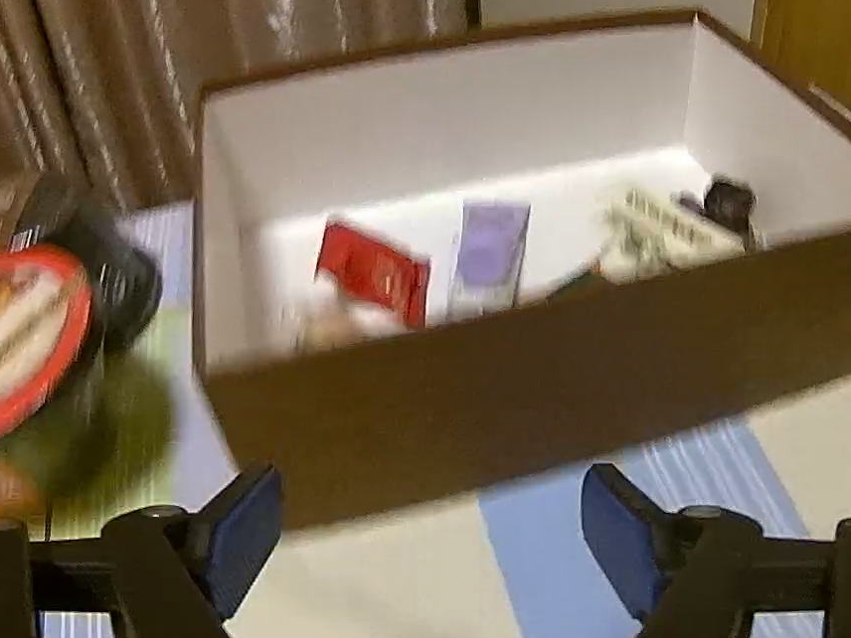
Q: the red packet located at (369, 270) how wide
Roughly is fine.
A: approx. 4 cm
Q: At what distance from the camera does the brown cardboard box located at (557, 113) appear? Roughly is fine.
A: approx. 49 cm
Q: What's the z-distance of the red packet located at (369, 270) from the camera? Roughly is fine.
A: approx. 42 cm
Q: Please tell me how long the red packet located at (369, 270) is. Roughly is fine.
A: approx. 7 cm
